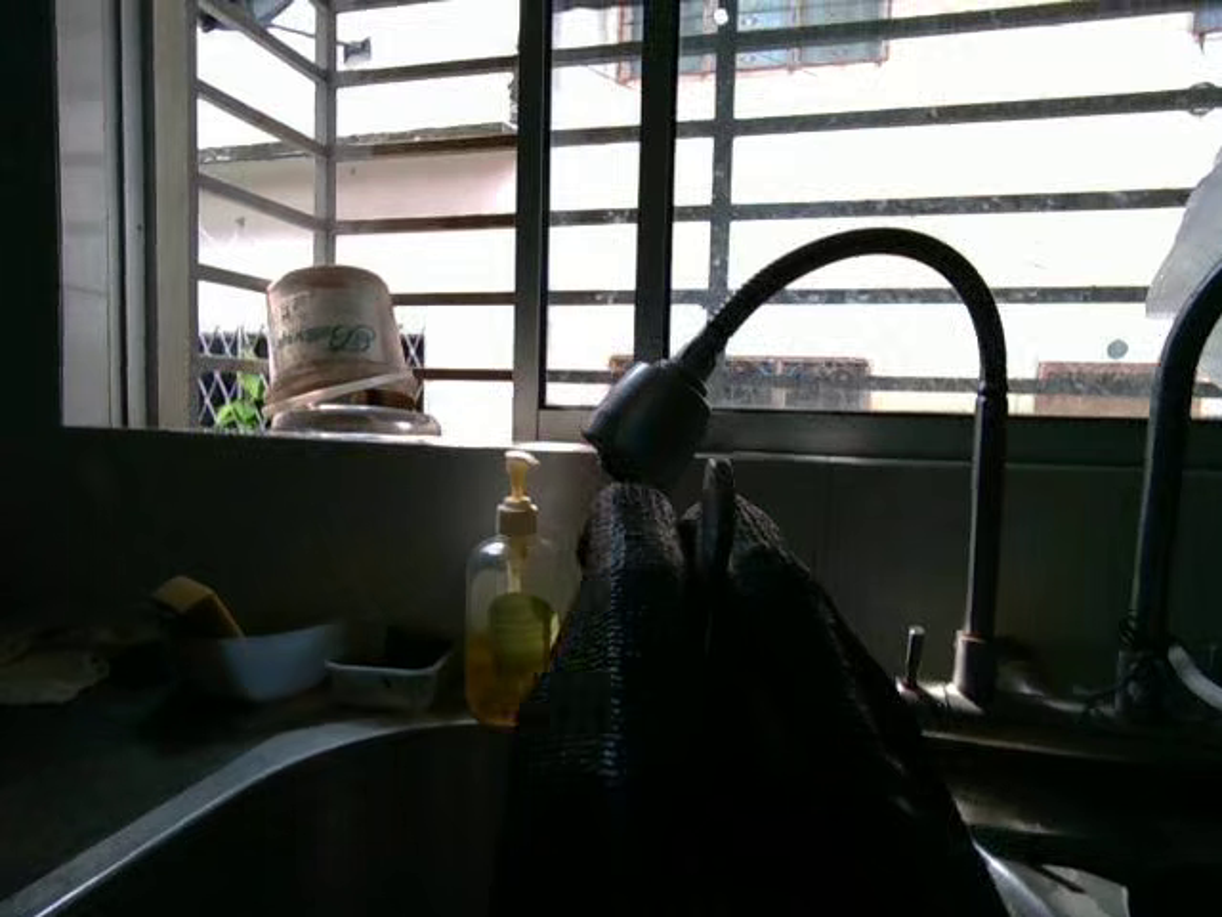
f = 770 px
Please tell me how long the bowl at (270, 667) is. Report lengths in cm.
9.6

